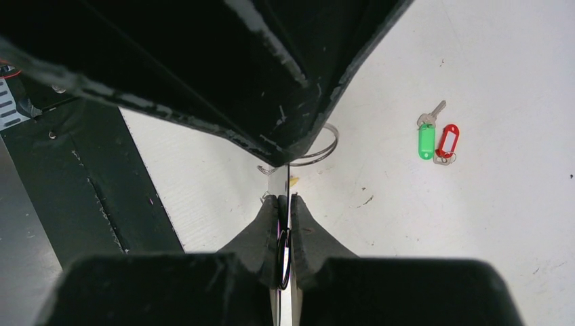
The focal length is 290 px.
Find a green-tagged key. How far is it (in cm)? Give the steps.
Pixel: (428, 129)
Edges: (426, 124), (426, 159)
Span in pixels = 159 - 124 = 35 px
True span ≈ 4.6 cm
Depth = focal length · true span / span in pixels = 290 · 4.6 / 35 = 38.1 cm
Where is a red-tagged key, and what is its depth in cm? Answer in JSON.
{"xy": [449, 136], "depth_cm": 39.2}
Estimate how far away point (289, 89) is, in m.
0.070
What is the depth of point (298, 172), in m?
0.368
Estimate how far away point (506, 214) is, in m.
0.401
